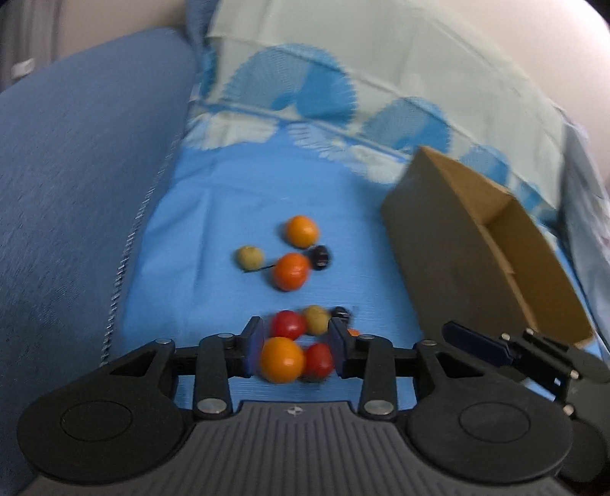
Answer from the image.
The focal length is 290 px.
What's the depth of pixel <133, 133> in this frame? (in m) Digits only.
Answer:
0.192
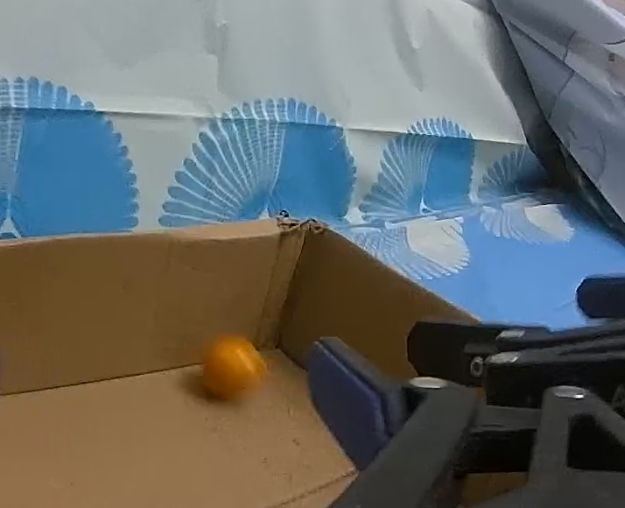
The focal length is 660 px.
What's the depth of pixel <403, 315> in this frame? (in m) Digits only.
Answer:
0.396
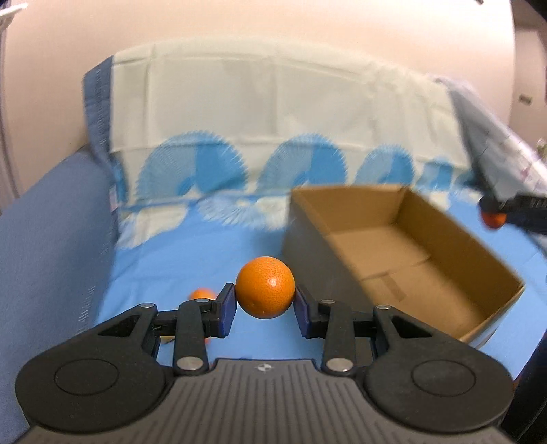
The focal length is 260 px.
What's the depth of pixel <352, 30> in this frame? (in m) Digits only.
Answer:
0.650
